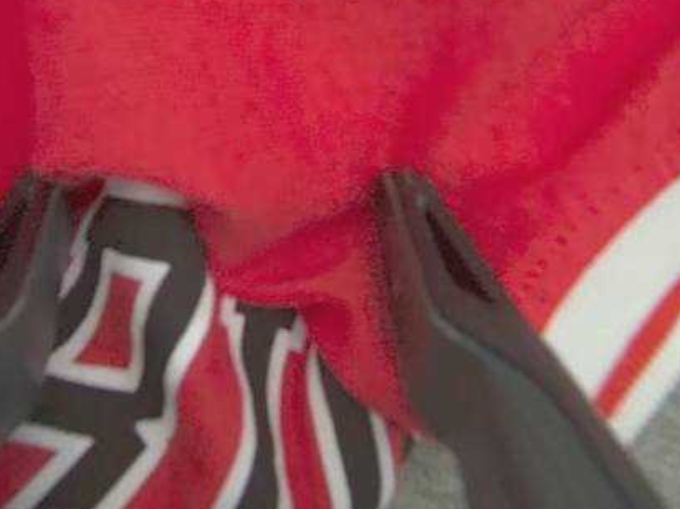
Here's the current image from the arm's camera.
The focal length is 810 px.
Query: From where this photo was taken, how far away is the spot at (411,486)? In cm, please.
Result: 10.8 cm.
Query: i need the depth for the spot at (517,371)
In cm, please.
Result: 8.3 cm.
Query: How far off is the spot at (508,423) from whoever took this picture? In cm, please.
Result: 8.2 cm.
